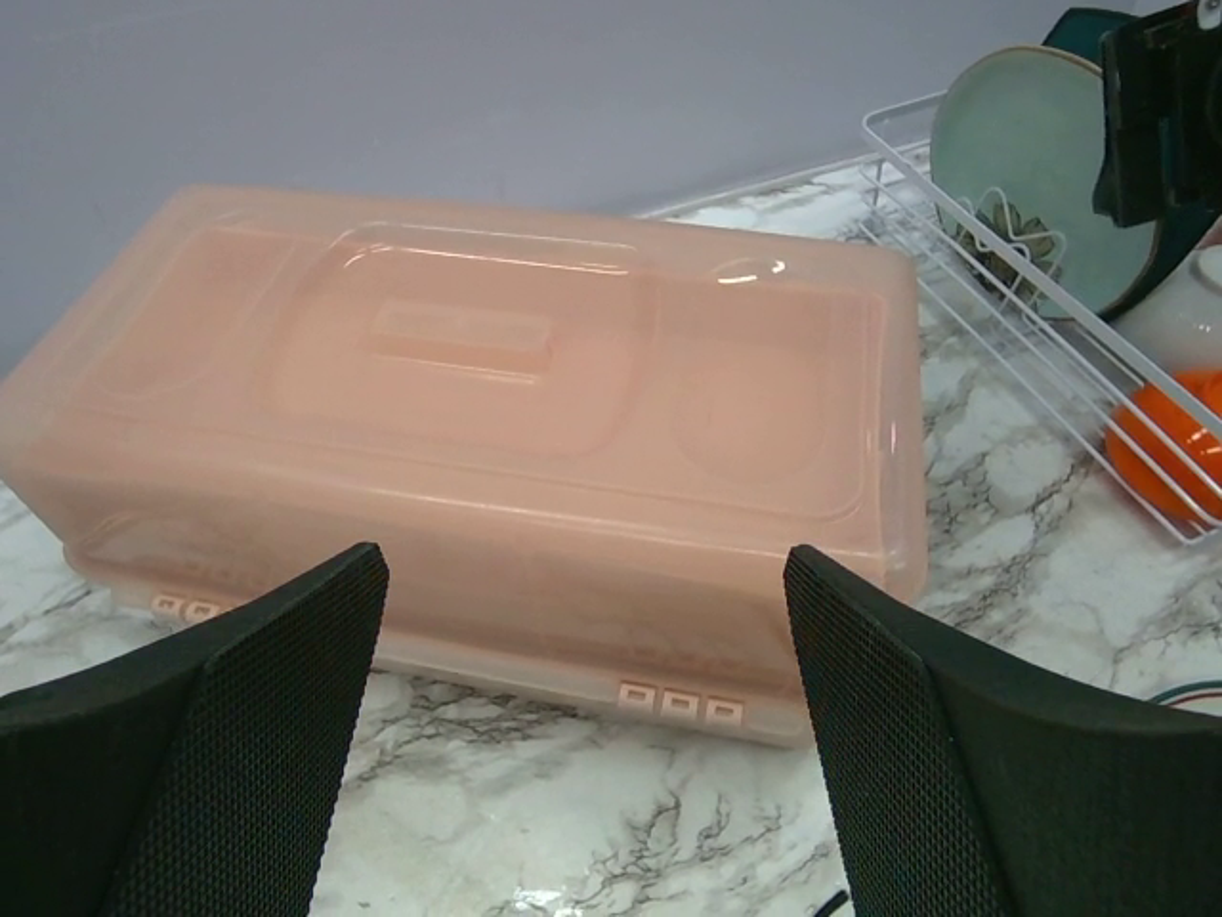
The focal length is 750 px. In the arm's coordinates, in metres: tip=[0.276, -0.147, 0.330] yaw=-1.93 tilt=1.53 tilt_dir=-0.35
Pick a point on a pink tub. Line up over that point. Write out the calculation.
Pink tub: at (518, 423)
Where the gripper would land: (637, 860)
Error right in the picture ≈ -0.040 m
Error up in the picture ≈ 0.127 m
Picture right, in the arm's axes = (cos(yaw), sin(yaw)) = (cos(-1.93), sin(-1.93)) = (-0.352, -0.936)
Picture up, in the arm's axes = (-sin(yaw), cos(yaw)) = (0.936, -0.352)
Move = error right × picture right + error up × picture up = -0.040 × (-0.352, -0.936) + 0.127 × (0.936, -0.352) = (0.133, -0.007) m
Goal = tip + move = (0.276, -0.147) + (0.133, -0.007) = (0.409, -0.154) m
Length of the move = √(0.133² + (-0.007)²) = 0.133 m
Lined up before the move (within 0.02 m)? 0.133 ≥ 0.02, so no
